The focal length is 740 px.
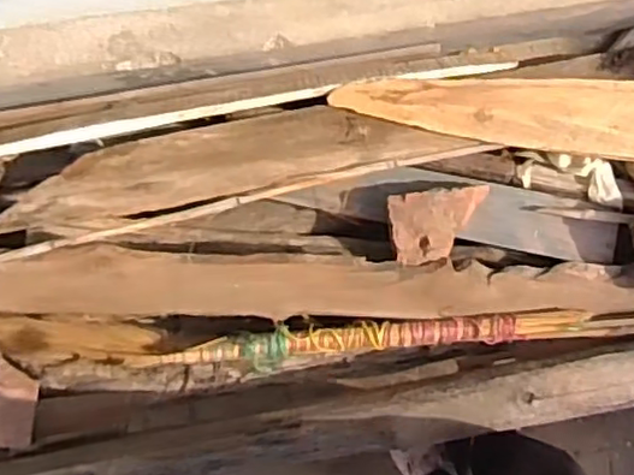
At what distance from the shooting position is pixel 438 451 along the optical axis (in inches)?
49.37

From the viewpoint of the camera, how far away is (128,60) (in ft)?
3.19

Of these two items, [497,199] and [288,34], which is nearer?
[288,34]

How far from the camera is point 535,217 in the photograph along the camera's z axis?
3.443 feet

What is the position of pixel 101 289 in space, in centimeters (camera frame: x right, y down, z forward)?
(-26.9, 6.9, 104.5)

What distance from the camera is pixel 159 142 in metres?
1.10

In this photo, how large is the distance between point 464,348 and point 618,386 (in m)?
0.24

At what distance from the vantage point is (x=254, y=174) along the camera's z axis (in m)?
1.05

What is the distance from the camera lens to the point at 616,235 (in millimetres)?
1034

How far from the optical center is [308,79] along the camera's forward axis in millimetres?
1103

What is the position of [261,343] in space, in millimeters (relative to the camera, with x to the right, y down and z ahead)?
(-71, 149, 1074)

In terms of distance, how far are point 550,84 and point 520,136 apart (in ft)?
0.29

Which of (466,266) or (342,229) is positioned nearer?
(466,266)

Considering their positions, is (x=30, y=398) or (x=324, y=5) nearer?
(x=324, y=5)

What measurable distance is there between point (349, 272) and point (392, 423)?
0.21m

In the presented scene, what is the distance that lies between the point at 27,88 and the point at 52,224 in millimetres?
187

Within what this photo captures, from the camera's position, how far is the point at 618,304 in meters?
1.02

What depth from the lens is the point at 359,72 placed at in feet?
3.64

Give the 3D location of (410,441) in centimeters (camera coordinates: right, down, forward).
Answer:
(12.9, 27.9, 100.1)

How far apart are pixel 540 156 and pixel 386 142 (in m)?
0.23

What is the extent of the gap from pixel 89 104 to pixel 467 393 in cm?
63.5
